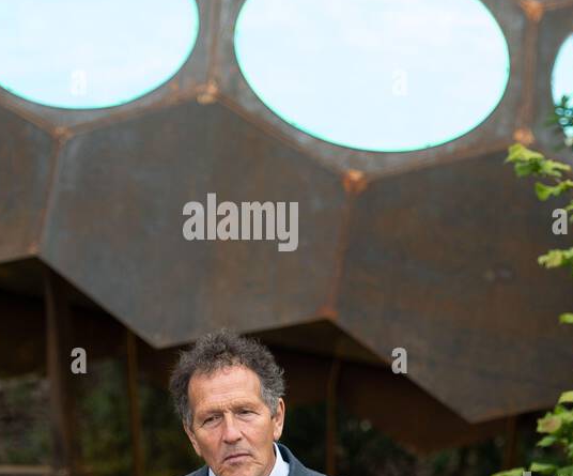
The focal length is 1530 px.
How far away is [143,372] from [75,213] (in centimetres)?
202

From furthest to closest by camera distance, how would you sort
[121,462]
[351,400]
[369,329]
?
[121,462], [351,400], [369,329]

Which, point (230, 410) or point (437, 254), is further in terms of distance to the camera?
point (437, 254)

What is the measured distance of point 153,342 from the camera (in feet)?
25.3

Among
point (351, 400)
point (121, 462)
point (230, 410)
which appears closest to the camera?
point (230, 410)

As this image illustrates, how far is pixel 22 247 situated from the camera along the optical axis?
7.76m

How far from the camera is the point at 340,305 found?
765 centimetres

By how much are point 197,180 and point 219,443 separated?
4.67m

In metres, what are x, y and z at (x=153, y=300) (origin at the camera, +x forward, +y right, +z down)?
(7.74, -0.68, 0.32)

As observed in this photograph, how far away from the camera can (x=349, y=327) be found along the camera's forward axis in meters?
7.65

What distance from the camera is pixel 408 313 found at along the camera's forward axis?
7.78 metres

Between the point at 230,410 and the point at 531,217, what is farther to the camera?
the point at 531,217

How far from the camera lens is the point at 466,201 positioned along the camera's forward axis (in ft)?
26.0

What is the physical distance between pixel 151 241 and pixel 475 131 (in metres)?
1.79

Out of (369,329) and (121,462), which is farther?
(121,462)

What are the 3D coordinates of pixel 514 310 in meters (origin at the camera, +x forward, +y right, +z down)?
(7.88, 1.17, 0.37)

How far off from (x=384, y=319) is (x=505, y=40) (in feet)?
5.60

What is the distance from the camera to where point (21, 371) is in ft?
31.7

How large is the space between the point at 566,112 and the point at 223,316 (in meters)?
1.97

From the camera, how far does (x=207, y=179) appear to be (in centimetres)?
783

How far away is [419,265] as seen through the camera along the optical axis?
25.7ft

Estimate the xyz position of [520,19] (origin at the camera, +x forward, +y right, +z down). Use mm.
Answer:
(8360, 1266, -1182)

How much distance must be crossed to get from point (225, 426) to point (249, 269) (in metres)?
4.58
